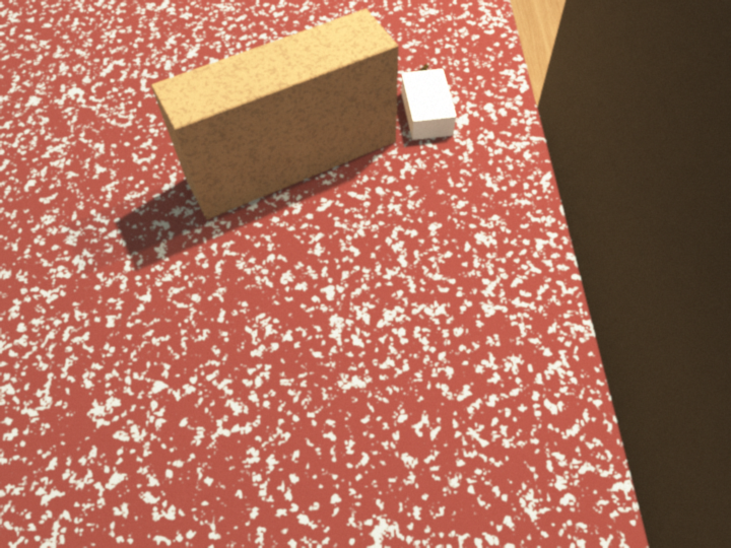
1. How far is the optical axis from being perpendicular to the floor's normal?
about 58°
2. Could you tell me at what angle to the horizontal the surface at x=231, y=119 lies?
about 90°
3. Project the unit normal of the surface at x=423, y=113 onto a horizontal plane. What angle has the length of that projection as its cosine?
about 90°
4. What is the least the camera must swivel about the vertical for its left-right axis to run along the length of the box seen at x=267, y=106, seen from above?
about 28°
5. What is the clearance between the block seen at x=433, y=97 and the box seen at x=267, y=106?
about 1.4cm
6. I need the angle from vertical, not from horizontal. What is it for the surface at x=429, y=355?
about 90°
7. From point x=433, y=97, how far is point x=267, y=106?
about 15.7cm
